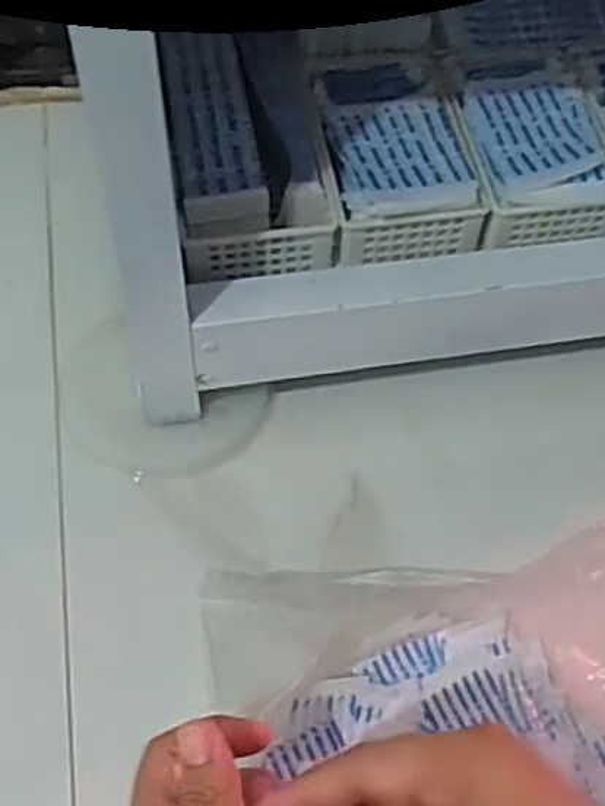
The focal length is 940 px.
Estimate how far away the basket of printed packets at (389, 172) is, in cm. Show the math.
Opposite edges: (384, 56), (417, 259)
Physical size: about 10.8 cm
Size in the image = sqrt((417 - 384)^2 + (259 - 56)^2) = 206 px
Distance from the camera = focal length * physical size / size in the image = 940 * 10.8 / 206 = 49.3 cm
